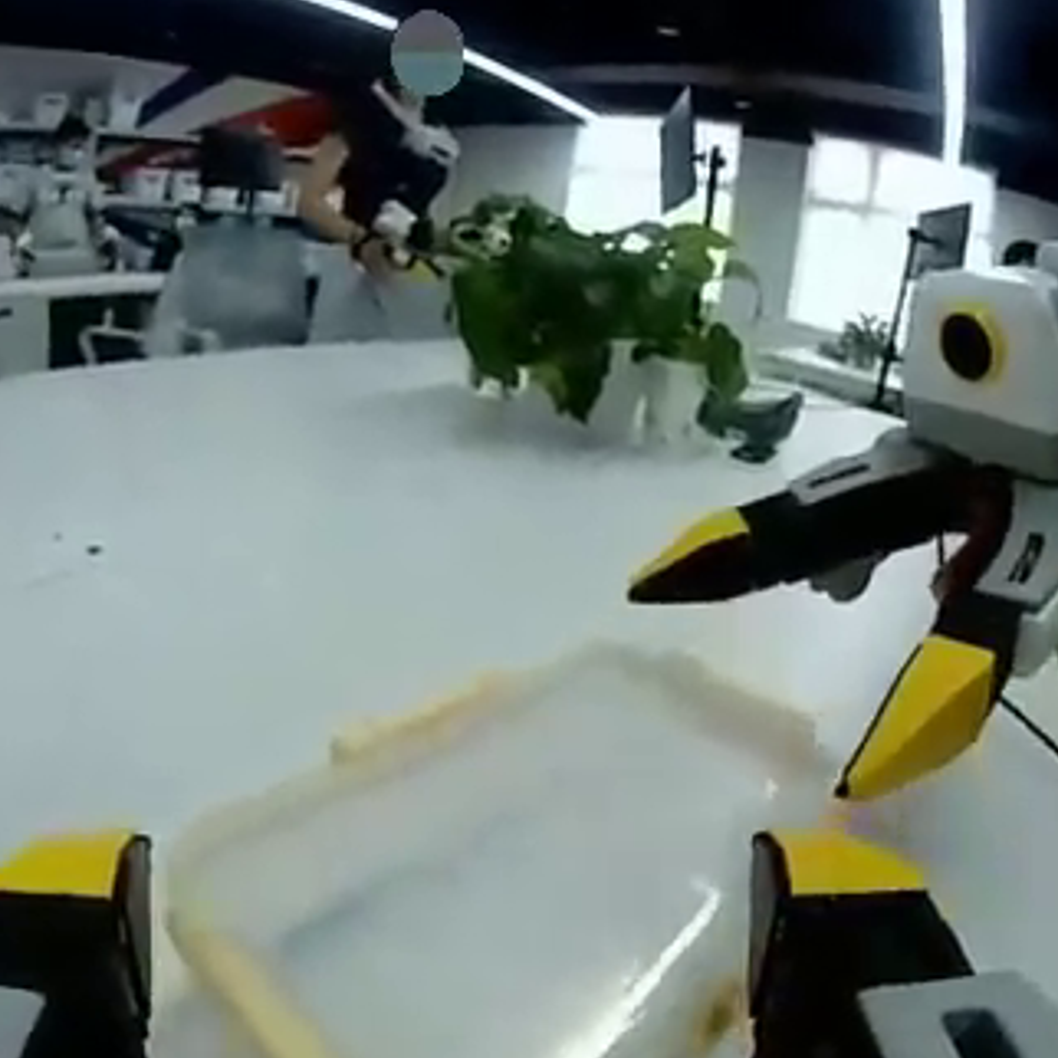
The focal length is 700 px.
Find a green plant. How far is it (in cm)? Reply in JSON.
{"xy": [543, 290], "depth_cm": 69.9}
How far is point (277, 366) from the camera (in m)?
1.001
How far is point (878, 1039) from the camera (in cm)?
4.9
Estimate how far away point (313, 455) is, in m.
0.623
